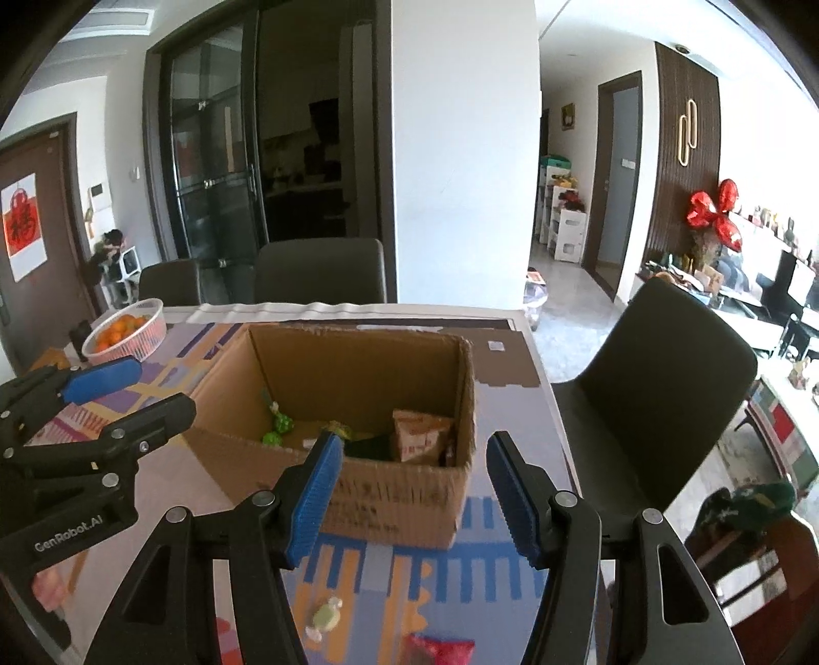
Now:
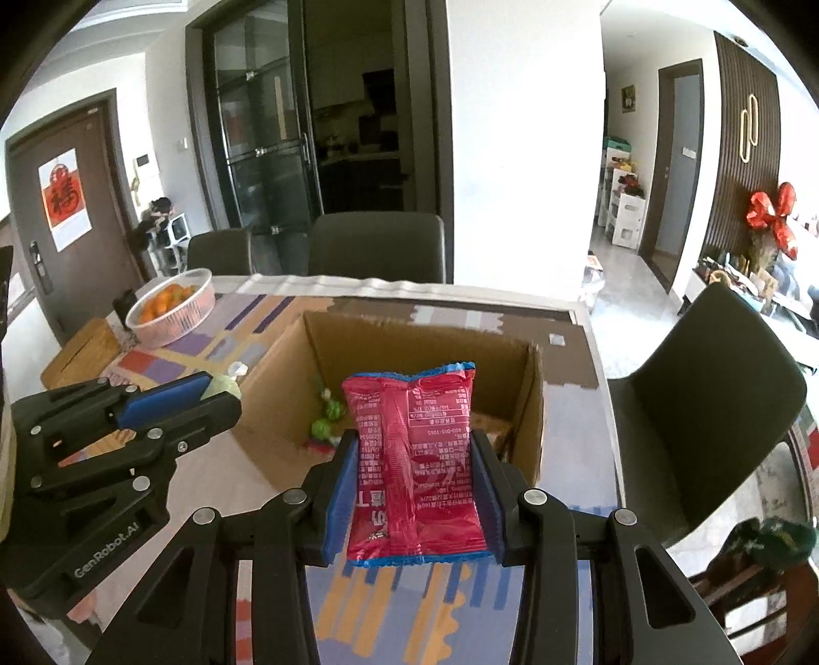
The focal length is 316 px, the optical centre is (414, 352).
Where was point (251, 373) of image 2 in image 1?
[202, 382]
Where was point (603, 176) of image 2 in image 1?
[543, 194]
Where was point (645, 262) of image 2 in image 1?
[588, 274]
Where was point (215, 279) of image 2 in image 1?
[166, 309]
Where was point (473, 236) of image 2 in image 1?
[415, 260]
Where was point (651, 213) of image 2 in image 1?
[592, 226]
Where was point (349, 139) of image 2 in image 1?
[295, 170]
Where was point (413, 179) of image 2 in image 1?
[355, 207]
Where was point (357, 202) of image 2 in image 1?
[302, 234]
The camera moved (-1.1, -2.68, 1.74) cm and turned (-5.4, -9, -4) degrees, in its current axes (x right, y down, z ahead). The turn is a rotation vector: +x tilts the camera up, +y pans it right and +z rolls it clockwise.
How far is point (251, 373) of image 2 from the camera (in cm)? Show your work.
Match in image 1: (202, 382)
Lens distortion: too large to triangulate
Estimated depth ≈ 24.3 cm
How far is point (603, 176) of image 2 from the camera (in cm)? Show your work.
Match in image 1: (543, 194)
Lens distortion: too large to triangulate
Estimated depth ≈ 280.4 cm
